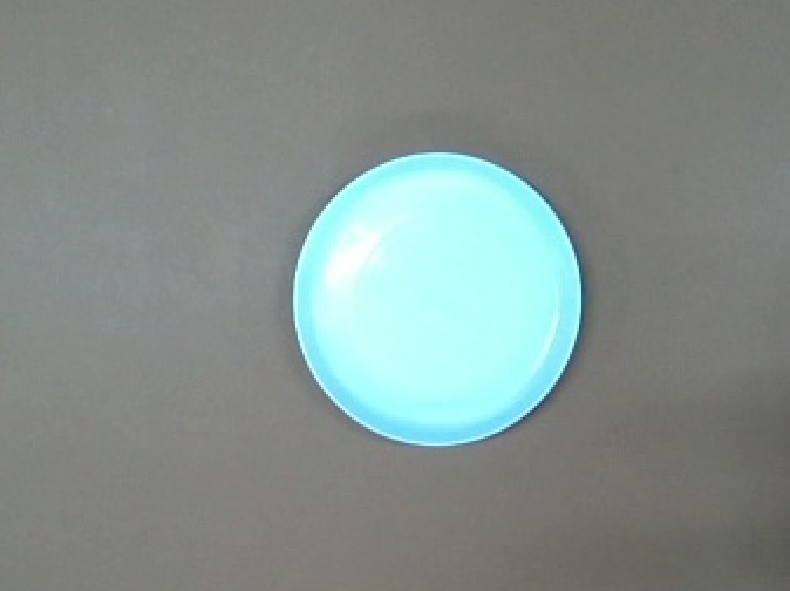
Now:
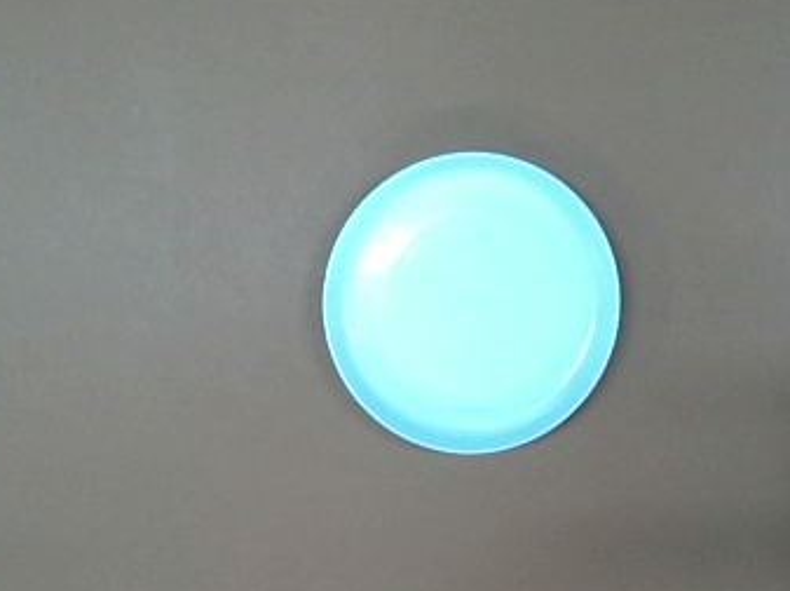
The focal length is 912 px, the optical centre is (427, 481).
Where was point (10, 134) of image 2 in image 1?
out of view
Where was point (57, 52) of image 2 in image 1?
[29, 55]
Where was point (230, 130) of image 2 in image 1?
[202, 132]
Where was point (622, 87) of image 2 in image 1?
[581, 92]
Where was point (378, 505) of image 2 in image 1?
[349, 498]
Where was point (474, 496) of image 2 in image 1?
[443, 488]
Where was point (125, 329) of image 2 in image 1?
[97, 327]
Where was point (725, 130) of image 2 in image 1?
[680, 133]
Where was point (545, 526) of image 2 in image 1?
[511, 517]
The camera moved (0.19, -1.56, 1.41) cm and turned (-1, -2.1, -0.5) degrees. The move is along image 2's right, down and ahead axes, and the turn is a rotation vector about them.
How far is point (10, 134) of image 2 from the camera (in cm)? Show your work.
Same point in image 1: out of view, so can't triangulate
Estimated depth ≈ 58.2 cm
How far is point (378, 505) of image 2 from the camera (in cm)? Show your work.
Same point in image 1: (349, 498)
Lens distortion: small
Corrected for the turn = (349, 498) rotated by (1, 2.1, 0.5) degrees = (383, 482)
Parallax in y = 482 − 505 = -23 px
Pixels from centre = 482 − 481 = 1 px
Depth = (focal length × move down − pixels from centre × move ahead) / parallax = (912 × (-1.56) − 1 × 1.41) / (-23) = (-1422.72 − 1.41) / (-23) = -1424.13 / (-23) = 61.9 cm
